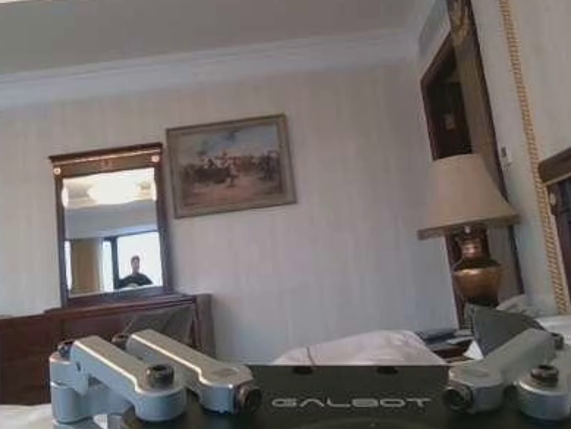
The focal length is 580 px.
Q1. Give me the depth of the spot at 263,124. I need it in metres.
A1. 3.79

Q2. Give me the depth of the spot at 455,47. I need it in metres.
A2. 2.86

Q3. Give me the depth of the spot at 530,90. I need it in metres.
A3. 2.12

Q4. Give me the depth of the spot at 394,275. I need it in metres.
A4. 3.66

Q5. Give me the depth of the spot at 382,274. I need it in metres.
A5. 3.66

